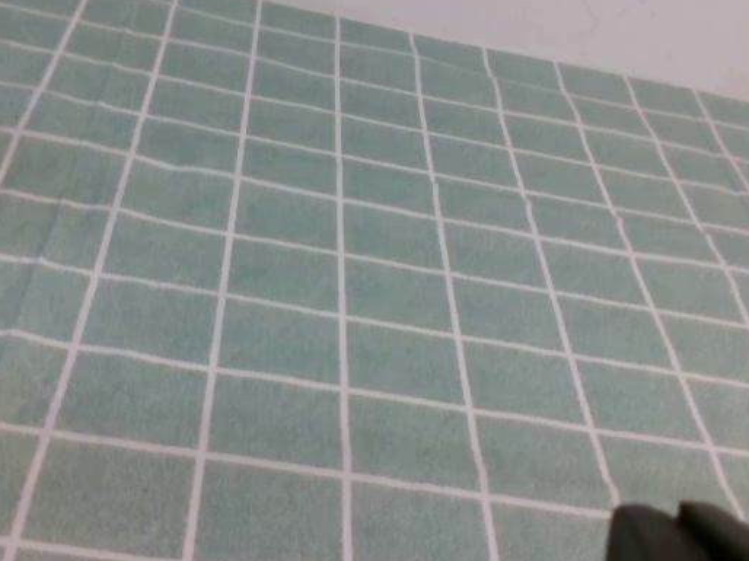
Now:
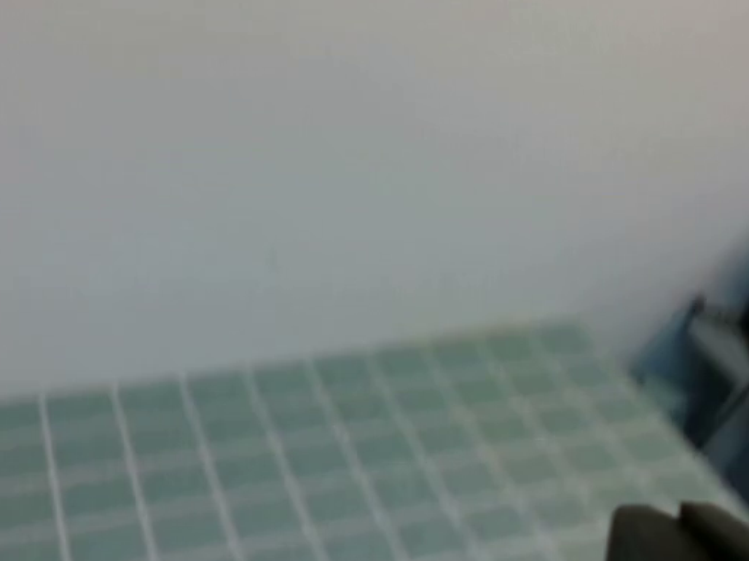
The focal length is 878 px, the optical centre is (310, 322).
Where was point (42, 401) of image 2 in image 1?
[300, 22]
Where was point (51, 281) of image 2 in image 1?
out of view
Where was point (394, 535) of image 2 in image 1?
[672, 238]
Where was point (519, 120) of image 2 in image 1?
out of view
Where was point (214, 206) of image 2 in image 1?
out of view
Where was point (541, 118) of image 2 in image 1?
out of view
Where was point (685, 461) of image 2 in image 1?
out of view
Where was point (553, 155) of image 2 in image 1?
out of view
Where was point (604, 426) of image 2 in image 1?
out of view
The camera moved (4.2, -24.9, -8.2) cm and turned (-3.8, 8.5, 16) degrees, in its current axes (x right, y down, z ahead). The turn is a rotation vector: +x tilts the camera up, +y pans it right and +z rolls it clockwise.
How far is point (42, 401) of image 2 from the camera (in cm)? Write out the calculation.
Same point in image 1: (300, 22)
Lens distortion: small
Corrected for the turn = (300, 22) rotated by (3.8, -8.5, -16) degrees = (73, -17)
Parallax in y = -17 − 401 = -418 px
Pixels from centre = -17 − 322 = -339 px
Depth = (focal length × move down − pixels from centre × move ahead) / parallax = (878 × (-24.9) − (-339) × (-8.2)) / (-418) = (-21862.2 − 2779.8) / (-418) = -24642 / (-418) = 59.0 cm
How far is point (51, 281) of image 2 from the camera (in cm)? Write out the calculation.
Same point in image 1: out of view, so can't triangulate
Depth ≈ 55.7 cm
